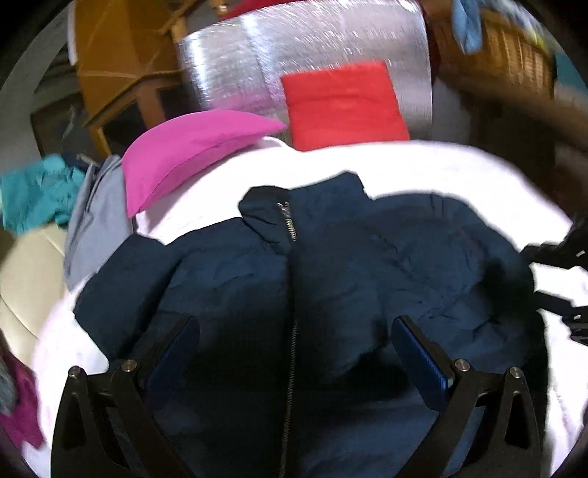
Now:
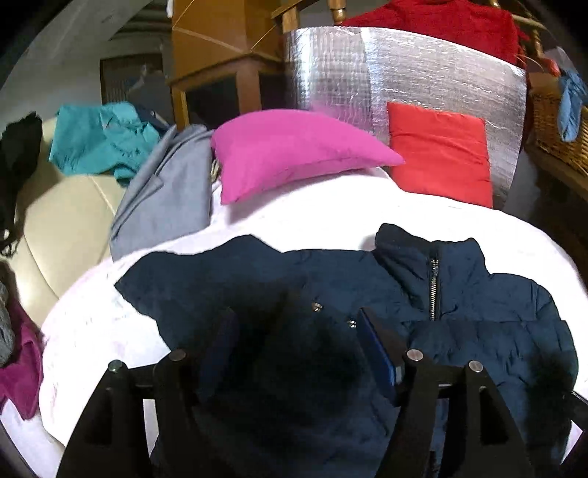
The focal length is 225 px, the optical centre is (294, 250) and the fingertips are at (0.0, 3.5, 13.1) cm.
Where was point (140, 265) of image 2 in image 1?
[85, 288]
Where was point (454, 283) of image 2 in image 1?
[317, 219]
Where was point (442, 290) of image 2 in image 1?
[299, 229]
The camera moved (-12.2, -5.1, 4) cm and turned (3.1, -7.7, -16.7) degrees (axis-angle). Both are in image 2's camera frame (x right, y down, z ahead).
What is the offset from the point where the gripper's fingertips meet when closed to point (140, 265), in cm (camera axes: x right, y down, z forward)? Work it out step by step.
In image 1: (85, 288)
Lens distortion: too large to triangulate
Depth by eye ~ 26.8 cm
Right of the camera ~ -22.1 cm
Down from the camera ~ 2.2 cm
From the fingertips = (right, down, depth) - fingertips = (-22.1, 2.2, 26.8) - (0.0, 3.5, 13.1) = (-22.1, -1.3, 13.7) cm
Between the fingers? no
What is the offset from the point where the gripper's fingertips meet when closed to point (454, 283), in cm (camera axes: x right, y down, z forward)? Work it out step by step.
In image 1: (317, 219)
Lens distortion: too large to triangulate
Depth by eye ~ 20.8 cm
Right of the camera ~ 18.4 cm
Down from the camera ~ 3.8 cm
From the fingertips = (right, down, depth) - fingertips = (18.4, 3.8, 20.8) - (0.0, 3.5, 13.1) = (18.4, 0.3, 7.7) cm
Between the fingers? no
